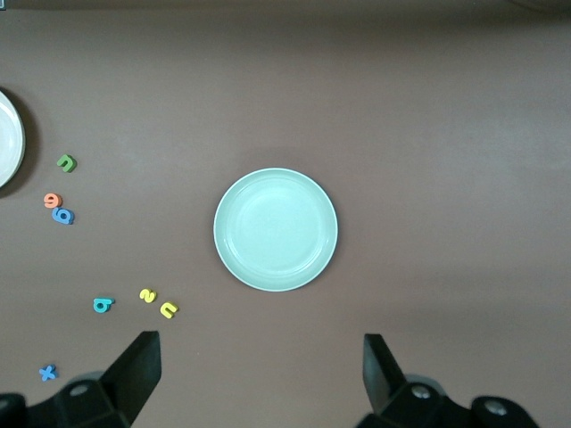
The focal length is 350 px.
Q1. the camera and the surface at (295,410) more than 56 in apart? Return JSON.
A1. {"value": false}

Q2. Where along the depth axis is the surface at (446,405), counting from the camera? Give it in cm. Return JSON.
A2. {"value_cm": 10.1}

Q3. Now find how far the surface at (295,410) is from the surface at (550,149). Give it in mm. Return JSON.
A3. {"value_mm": 606}

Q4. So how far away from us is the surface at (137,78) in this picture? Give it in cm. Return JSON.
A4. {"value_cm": 57.6}

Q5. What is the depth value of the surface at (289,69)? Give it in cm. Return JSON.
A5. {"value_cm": 56.3}

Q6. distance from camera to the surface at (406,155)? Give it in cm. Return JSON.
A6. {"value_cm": 56.1}

